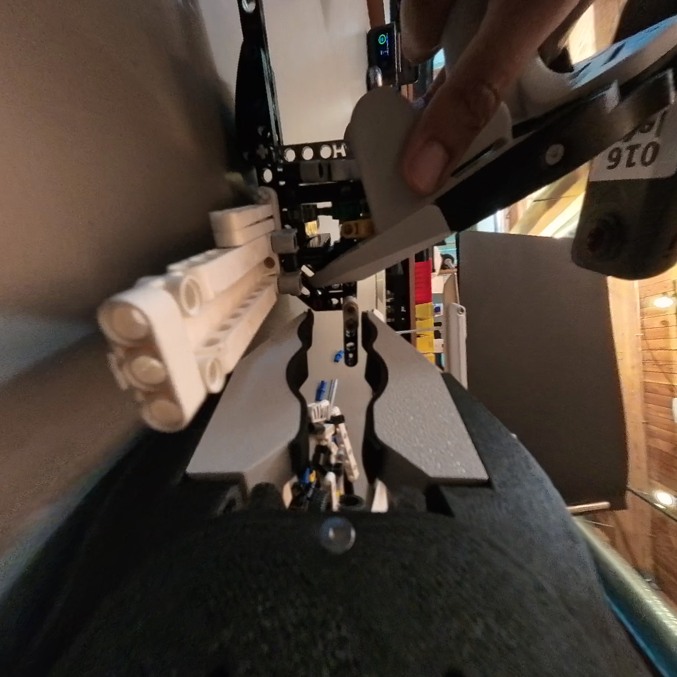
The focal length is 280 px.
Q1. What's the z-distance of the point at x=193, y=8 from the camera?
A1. 102 millimetres or so.

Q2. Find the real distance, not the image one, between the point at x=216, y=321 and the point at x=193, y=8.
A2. Roughly 121 millimetres in a straight line.

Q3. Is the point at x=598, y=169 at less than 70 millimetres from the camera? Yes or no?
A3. No.

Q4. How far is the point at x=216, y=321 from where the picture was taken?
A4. It's about 70 millimetres away.

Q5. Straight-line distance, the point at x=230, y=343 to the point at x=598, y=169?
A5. 202 millimetres or so.

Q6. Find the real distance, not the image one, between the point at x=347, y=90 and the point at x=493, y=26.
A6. About 336 millimetres.

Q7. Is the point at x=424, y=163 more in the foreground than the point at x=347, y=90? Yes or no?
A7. Yes.

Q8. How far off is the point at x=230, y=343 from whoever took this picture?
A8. Estimated at 68 millimetres.

